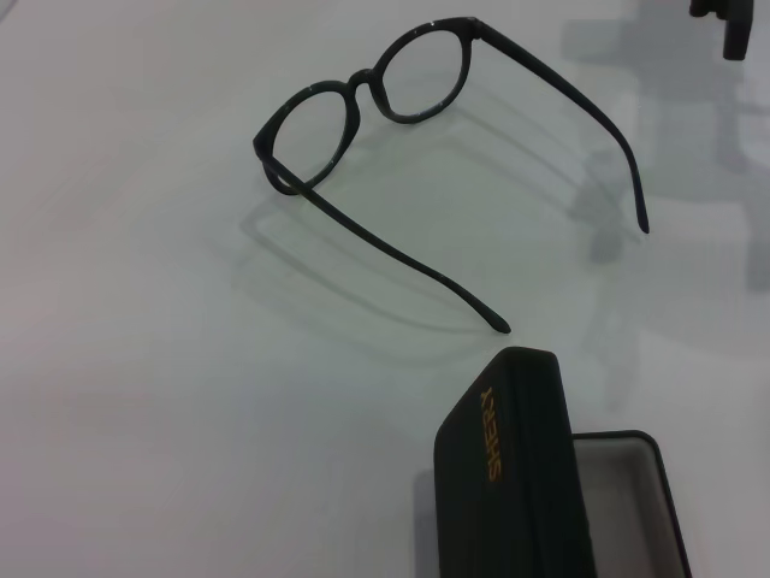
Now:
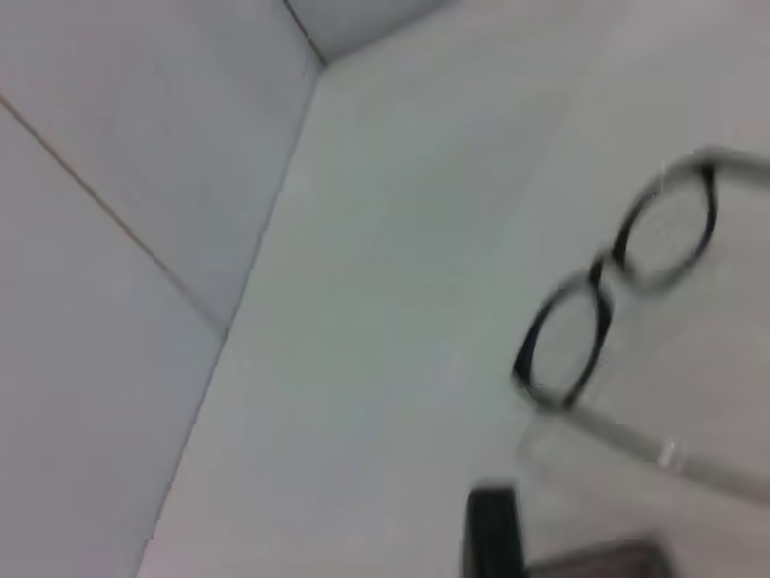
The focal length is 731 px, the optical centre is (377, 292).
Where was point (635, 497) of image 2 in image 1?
[330, 276]
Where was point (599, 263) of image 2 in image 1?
[357, 81]
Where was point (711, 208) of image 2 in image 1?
[463, 69]
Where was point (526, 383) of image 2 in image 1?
[266, 157]
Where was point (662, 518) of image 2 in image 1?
[345, 294]
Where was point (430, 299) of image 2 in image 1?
[199, 82]
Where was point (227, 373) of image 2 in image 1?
out of view
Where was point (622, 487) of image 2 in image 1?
[322, 267]
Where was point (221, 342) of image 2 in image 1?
out of view
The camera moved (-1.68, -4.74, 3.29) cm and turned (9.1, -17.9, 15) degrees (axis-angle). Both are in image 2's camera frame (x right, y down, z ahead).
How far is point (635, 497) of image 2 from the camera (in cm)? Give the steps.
In image 1: (330, 276)
Lens distortion: small
Corrected for the turn = (330, 276) rotated by (-9.1, 17.9, -15) degrees = (574, 376)
Parallax in y = 376 - 497 = -121 px
Pixels from centre = 376 - 292 = 84 px
Depth = (focal length * move down - pixels from centre * move ahead) / parallax = (731 * (-4.74) - 84 * 3.29) / (-121) = (-3464.94 - 276.36) / (-121) = -3741.3 / (-121) = 30.9 cm
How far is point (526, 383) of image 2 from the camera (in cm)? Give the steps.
In image 1: (266, 157)
Lens distortion: small
Corrected for the turn = (266, 157) rotated by (-9.1, 17.9, -15) degrees = (478, 277)
Parallax in y = 277 - 383 = -106 px
Pixels from centre = 277 - 292 = -15 px
Depth = (focal length * move down - pixels from centre * move ahead) / parallax = (731 * (-4.74) - (-15) * 3.29) / (-106) = (-3464.94 - (-49.35)) / (-106) = -3415.59 / (-106) = 32.2 cm
